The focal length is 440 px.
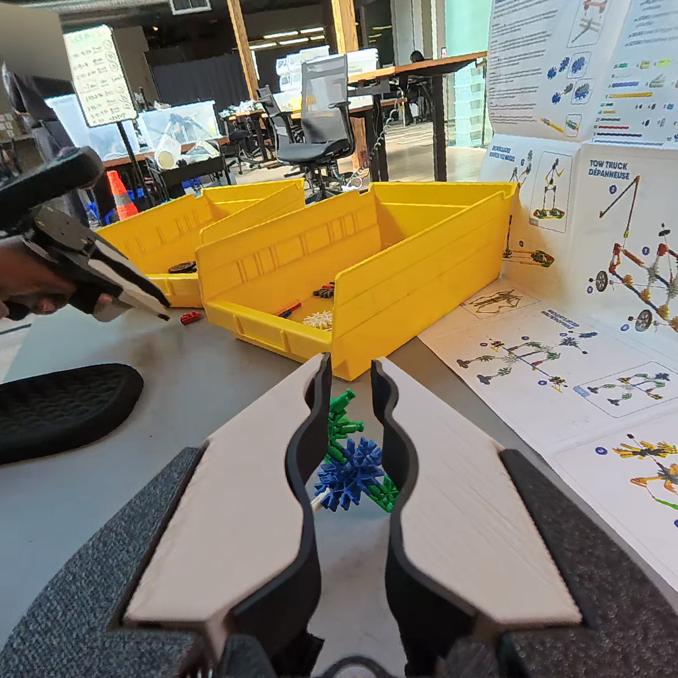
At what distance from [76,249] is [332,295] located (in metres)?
0.277

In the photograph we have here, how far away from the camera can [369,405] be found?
1.177ft

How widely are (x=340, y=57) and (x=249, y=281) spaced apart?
3792mm

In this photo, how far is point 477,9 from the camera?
5290mm

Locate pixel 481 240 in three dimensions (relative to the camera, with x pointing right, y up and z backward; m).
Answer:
(0.150, 0.096, -0.482)

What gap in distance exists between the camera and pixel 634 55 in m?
0.363

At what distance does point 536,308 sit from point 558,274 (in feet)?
0.135

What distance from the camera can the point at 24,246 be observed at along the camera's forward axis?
0.473 metres

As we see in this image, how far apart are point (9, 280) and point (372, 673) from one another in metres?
0.541

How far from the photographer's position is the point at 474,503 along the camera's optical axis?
7.8 cm

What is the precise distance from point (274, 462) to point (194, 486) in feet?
0.053

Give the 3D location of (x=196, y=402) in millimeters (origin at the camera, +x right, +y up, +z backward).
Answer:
(-131, -64, -411)

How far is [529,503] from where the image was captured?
7.7 cm

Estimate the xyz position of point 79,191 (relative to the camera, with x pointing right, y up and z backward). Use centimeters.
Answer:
(-161.1, 86.1, -301.1)

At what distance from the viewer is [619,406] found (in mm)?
306

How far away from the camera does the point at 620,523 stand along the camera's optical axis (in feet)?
0.727

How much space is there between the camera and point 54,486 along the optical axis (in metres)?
0.334
